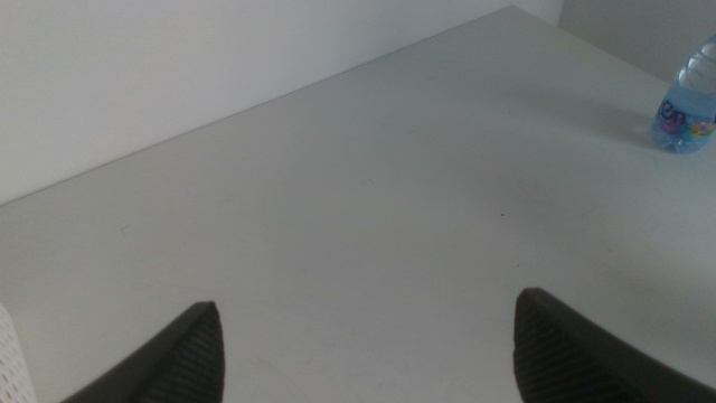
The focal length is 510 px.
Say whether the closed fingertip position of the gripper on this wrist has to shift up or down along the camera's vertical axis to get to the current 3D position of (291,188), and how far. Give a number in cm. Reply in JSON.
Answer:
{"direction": "up", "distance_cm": 4.7}

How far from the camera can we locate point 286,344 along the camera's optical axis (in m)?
0.465

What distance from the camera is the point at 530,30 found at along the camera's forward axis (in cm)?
88.1

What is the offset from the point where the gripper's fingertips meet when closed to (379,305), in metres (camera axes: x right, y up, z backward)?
(0.017, -0.069, -0.372)

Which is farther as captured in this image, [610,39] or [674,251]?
[610,39]

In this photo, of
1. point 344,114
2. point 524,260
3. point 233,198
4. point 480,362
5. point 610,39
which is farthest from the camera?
point 610,39

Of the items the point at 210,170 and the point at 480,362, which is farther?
the point at 210,170

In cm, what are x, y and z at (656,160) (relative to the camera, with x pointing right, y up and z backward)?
(37.0, 5.1, -63.3)

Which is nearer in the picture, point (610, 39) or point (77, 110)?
point (77, 110)

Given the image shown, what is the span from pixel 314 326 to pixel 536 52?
1.990 ft

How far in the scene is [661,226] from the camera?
21.89 inches

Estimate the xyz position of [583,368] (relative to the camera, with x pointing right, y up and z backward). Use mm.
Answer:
(39, -29, -88)

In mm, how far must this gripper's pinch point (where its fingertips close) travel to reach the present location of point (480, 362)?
360

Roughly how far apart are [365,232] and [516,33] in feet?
1.720

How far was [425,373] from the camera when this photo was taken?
440 mm

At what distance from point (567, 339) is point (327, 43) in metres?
0.670

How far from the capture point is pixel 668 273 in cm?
51.1

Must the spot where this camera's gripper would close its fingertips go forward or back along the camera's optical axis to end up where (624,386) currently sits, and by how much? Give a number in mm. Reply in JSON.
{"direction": "back", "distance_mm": 43}

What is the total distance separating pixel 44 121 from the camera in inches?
22.03

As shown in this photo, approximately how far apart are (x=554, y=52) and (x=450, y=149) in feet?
1.015

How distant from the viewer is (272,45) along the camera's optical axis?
663mm

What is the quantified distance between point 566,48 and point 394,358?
2.058 ft

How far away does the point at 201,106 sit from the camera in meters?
0.662

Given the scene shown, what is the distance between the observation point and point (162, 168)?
2.114ft

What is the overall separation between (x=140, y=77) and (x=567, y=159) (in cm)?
52.8

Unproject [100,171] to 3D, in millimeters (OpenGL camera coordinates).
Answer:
(-326, 38, -641)

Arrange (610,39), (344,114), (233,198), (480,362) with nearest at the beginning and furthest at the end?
1. (480,362)
2. (233,198)
3. (344,114)
4. (610,39)
